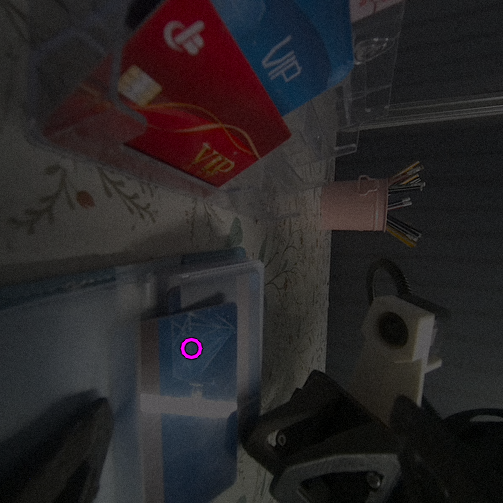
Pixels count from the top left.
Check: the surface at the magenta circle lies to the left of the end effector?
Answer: yes
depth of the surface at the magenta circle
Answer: 117 millimetres
